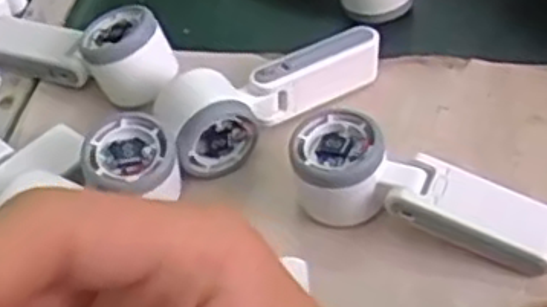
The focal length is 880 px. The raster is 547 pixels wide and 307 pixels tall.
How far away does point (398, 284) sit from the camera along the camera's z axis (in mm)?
528

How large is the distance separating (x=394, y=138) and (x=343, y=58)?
2.64 inches

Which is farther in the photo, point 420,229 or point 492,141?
point 492,141

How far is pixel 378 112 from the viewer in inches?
24.61

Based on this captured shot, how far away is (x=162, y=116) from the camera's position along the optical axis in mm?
562

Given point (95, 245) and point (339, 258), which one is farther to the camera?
point (339, 258)

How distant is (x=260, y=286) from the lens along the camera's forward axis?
0.630 feet

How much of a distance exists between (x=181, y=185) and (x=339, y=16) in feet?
0.69

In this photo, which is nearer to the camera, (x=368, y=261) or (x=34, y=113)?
(x=368, y=261)

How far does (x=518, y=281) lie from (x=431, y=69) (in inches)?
7.32

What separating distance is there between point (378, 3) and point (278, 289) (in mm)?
505

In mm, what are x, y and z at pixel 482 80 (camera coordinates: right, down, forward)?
(152, -53, 636)

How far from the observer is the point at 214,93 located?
22.81 inches

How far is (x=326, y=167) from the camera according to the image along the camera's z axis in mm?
527

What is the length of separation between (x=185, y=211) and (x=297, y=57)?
420mm

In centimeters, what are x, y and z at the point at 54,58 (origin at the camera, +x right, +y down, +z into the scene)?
(-16.4, -7.1, 65.6)

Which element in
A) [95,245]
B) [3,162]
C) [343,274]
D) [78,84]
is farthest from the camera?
[78,84]

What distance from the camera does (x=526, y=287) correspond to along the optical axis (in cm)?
52.0

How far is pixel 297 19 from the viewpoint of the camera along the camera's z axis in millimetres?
726

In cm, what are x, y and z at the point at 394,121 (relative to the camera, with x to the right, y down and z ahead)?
(8.6, -2.3, 62.0)

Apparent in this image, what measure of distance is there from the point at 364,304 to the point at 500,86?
208mm

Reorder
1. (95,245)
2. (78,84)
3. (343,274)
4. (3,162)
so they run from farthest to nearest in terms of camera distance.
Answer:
(78,84), (3,162), (343,274), (95,245)

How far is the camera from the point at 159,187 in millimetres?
547
